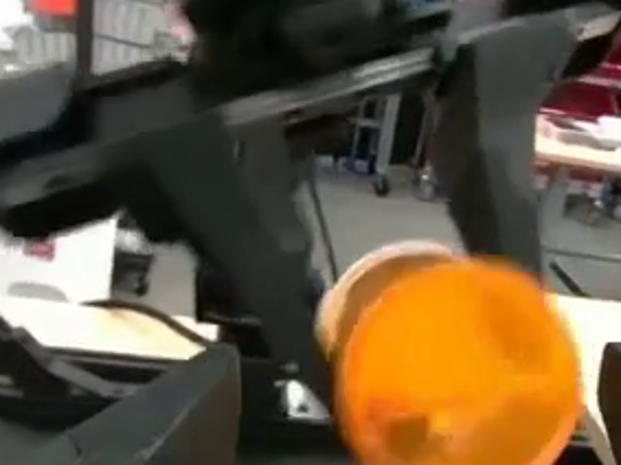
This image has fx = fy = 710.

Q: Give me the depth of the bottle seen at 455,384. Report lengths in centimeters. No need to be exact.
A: 11
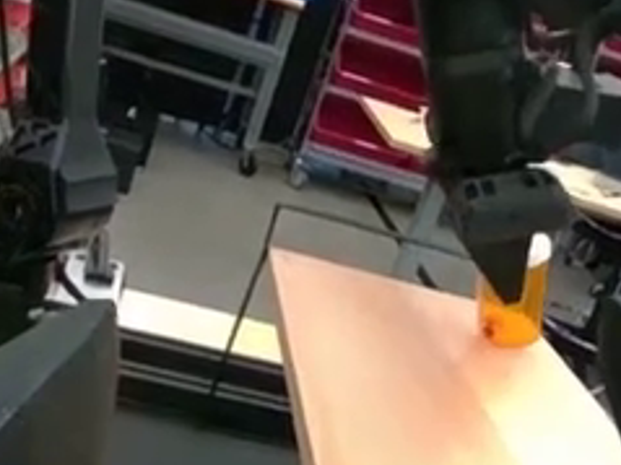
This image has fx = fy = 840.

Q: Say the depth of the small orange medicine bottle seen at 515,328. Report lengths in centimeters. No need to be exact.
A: 53
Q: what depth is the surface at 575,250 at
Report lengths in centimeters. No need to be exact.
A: 339
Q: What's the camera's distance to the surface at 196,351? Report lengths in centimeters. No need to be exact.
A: 67
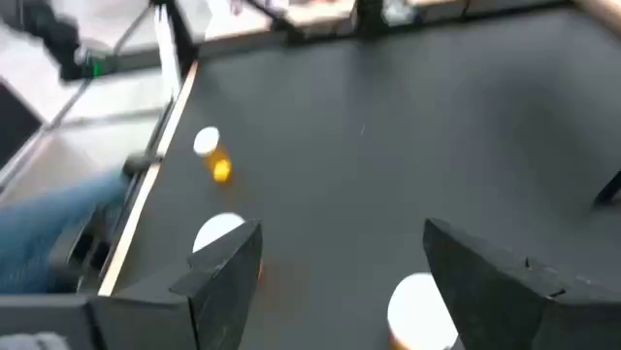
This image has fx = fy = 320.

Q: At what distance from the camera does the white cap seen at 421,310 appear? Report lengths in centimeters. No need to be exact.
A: 21
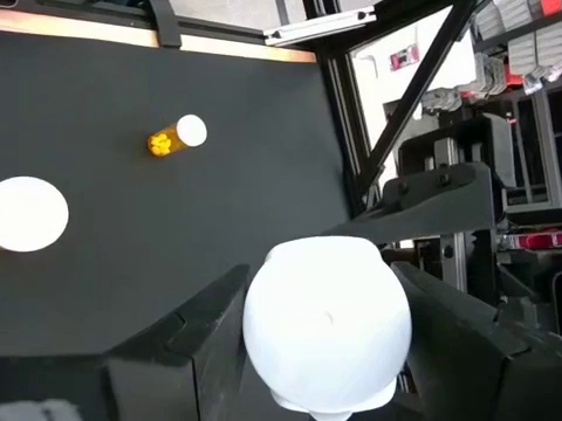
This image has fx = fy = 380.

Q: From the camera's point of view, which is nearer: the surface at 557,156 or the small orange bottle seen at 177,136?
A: small orange bottle seen at 177,136
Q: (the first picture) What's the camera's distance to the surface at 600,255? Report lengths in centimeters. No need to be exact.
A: 329
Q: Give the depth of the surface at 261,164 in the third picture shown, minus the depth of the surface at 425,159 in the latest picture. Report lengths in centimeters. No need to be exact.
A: 21
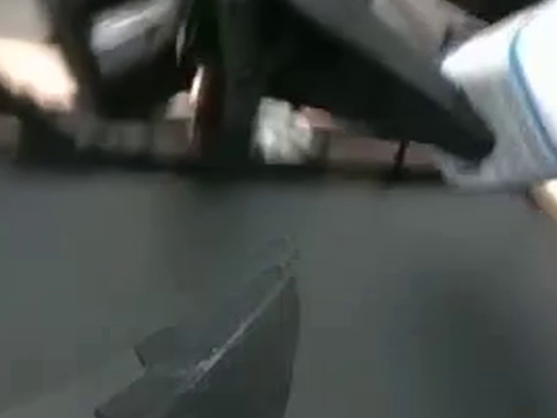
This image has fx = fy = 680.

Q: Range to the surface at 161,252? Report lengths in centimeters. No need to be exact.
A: 53
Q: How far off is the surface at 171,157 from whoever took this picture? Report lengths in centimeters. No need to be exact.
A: 62
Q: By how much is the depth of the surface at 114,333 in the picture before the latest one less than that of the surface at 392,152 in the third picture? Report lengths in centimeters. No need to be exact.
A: 7
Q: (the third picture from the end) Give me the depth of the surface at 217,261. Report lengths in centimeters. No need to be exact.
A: 7
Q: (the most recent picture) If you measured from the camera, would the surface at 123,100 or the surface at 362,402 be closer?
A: surface at 123,100
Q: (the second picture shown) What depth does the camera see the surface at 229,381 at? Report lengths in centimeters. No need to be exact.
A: 65
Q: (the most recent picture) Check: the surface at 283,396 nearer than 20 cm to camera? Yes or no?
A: yes
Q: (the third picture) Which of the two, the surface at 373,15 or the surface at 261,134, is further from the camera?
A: surface at 373,15
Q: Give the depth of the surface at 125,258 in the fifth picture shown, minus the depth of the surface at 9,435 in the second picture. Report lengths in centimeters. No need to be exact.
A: 45
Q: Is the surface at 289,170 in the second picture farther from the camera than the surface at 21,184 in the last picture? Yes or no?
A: yes
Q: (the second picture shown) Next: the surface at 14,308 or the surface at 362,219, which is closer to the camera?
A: surface at 14,308
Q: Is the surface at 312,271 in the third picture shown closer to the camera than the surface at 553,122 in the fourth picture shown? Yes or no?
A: yes
